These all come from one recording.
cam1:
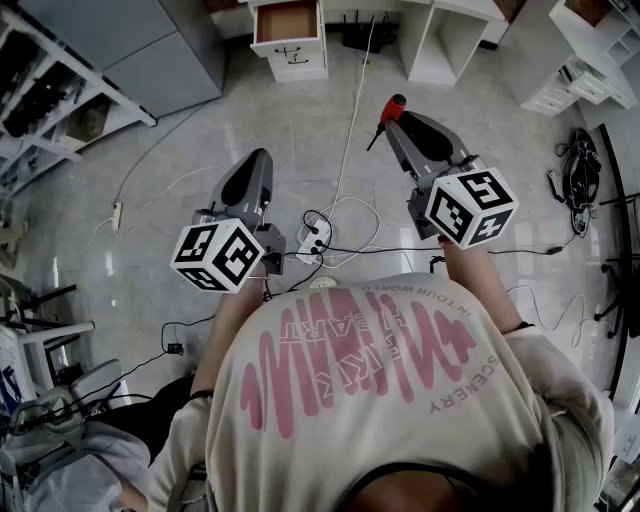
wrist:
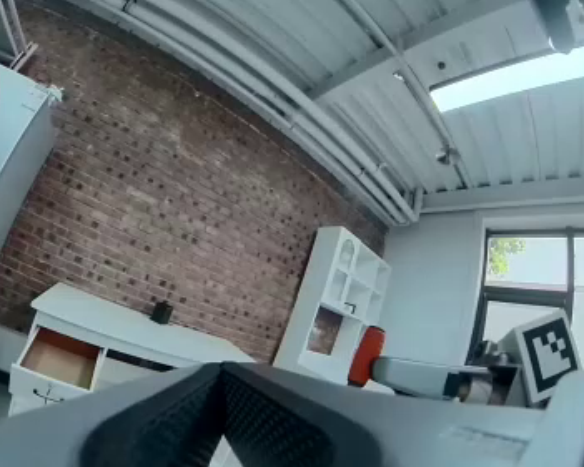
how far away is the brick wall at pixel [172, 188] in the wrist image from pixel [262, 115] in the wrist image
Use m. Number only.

1.06

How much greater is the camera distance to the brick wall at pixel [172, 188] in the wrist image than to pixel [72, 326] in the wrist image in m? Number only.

0.85

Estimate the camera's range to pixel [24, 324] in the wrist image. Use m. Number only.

0.85

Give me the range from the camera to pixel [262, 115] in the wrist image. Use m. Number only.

2.07

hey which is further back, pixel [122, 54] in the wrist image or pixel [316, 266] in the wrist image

pixel [316, 266] in the wrist image

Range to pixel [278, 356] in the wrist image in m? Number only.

2.00

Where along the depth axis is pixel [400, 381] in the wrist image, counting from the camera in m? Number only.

0.22

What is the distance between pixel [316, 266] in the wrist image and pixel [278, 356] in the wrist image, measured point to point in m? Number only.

0.82

